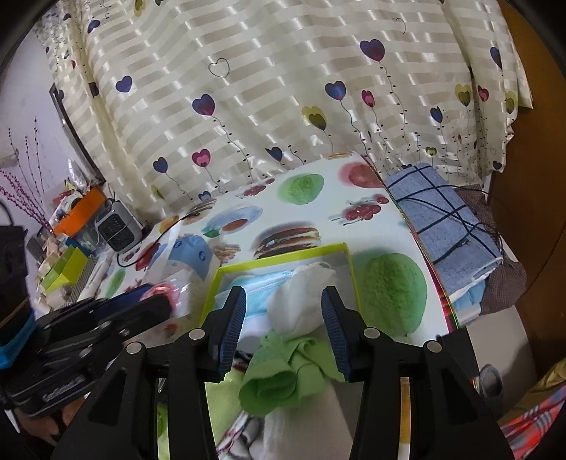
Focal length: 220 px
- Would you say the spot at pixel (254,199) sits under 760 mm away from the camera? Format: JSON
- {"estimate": true}
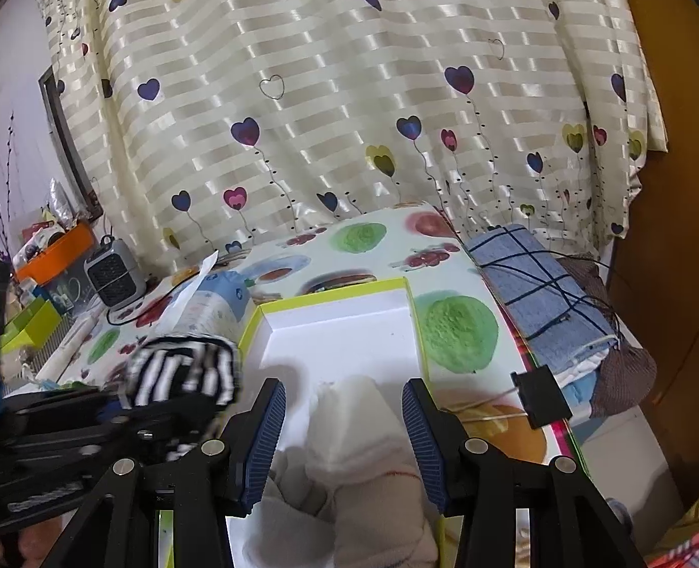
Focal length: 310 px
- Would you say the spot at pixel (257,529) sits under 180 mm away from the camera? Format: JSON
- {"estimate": true}
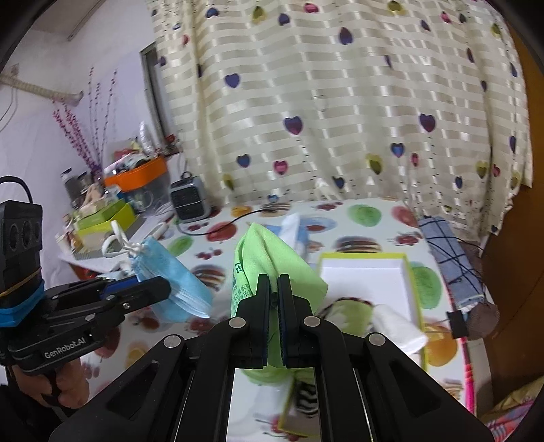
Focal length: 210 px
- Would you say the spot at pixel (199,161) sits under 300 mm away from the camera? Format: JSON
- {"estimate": false}
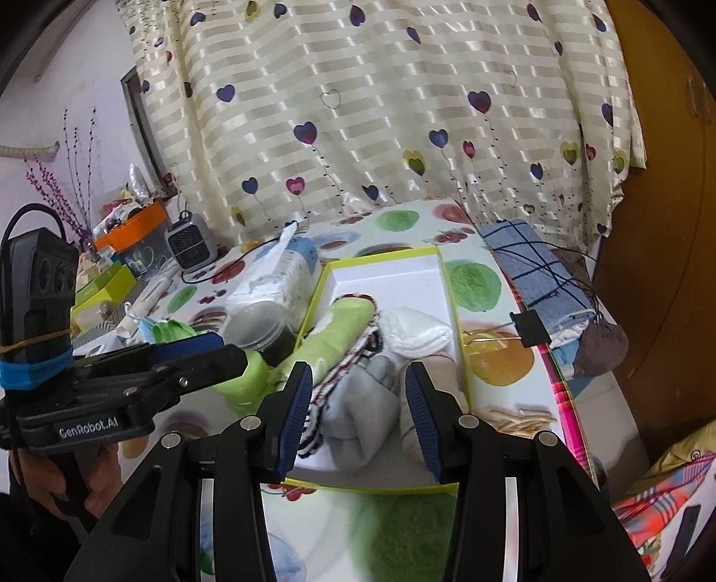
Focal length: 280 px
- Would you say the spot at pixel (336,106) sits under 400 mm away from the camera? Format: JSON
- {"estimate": false}
